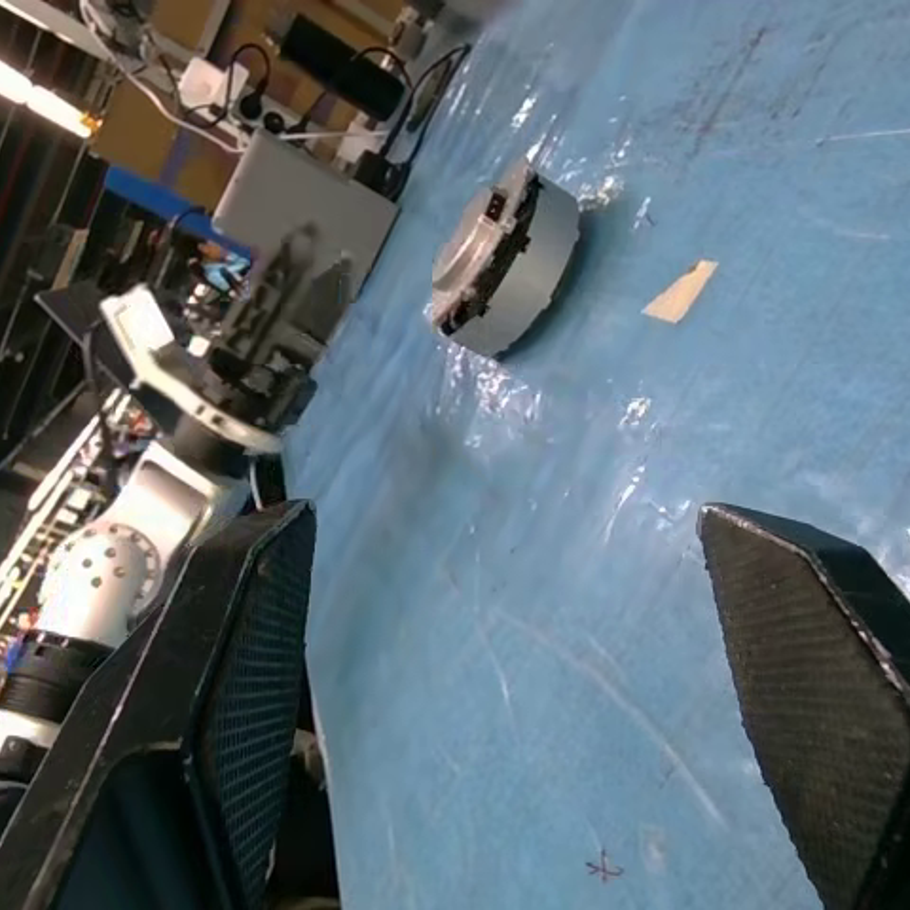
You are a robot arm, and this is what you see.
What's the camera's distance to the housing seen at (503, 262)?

34.0 cm

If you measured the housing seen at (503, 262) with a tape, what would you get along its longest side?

8.7 cm

